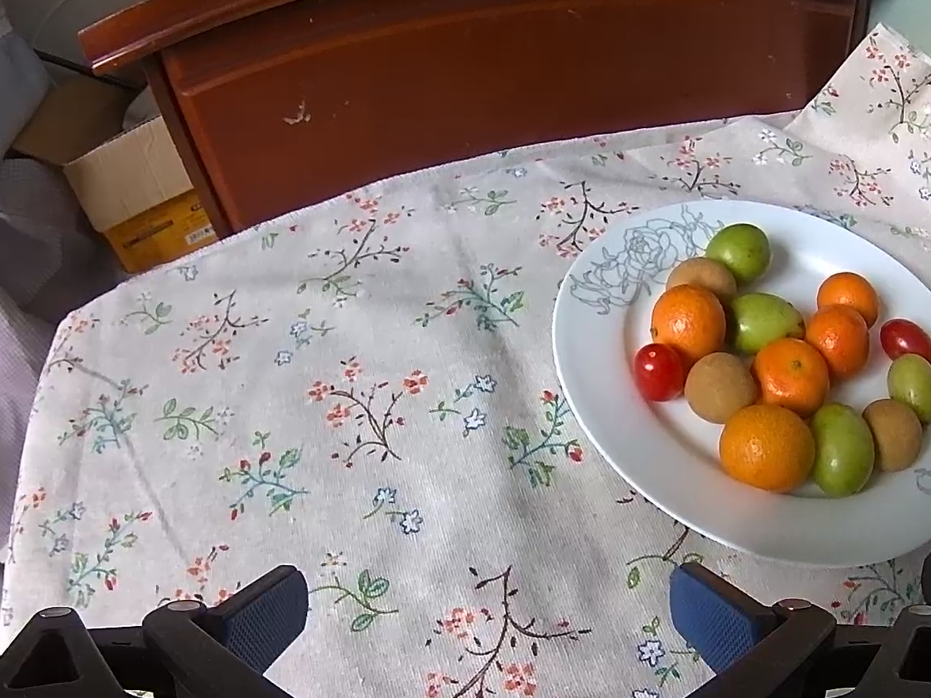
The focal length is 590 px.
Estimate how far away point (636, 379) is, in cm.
21.9
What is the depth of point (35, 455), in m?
0.252
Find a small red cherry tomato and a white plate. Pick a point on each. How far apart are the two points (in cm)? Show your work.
Small red cherry tomato: at (658, 366), depth ≈ 21.2 cm
White plate: at (663, 448), depth ≈ 20.9 cm
Offset across the image ≈ 3.0 cm
Depth offset = 21.2 − 20.9 = 0.3 cm
Total distance = √(offset across the image² + depth offset²) = √(3.0² + 0.3²) = 3.0 cm
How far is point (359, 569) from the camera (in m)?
0.207
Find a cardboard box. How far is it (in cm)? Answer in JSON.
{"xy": [134, 191], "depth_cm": 38.6}
